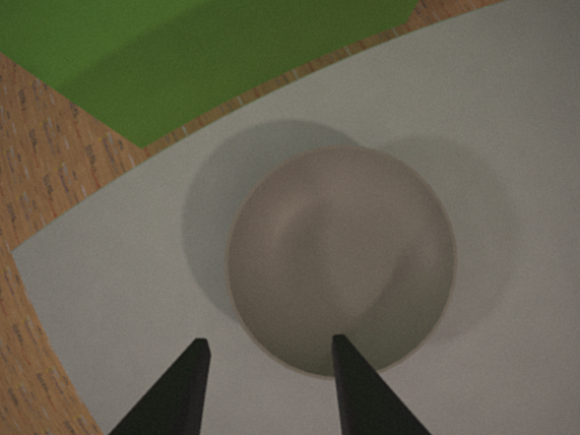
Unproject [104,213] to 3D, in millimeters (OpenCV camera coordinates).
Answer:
(-167, -4, 307)

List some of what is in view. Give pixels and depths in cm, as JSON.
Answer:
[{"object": "bowl", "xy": [340, 259], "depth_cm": 30.4}]

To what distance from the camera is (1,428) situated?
3.383 feet

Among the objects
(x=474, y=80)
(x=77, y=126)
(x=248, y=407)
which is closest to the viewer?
(x=248, y=407)

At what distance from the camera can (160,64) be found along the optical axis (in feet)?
2.459

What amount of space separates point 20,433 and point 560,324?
171.1cm

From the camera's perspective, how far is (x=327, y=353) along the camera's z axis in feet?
0.927

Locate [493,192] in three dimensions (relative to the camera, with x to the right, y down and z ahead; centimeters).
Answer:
(19.1, -2.4, 31.4)

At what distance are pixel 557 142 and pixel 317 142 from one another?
26.0 centimetres

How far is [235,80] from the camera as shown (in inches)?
40.22

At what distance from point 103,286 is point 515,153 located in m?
0.410

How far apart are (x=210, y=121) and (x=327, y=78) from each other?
87.2cm

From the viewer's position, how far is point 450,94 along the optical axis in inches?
12.59

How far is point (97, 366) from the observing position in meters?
0.297

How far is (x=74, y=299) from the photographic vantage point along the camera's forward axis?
0.301 m

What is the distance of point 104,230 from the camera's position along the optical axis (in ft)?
1.003

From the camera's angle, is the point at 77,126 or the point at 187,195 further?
the point at 77,126
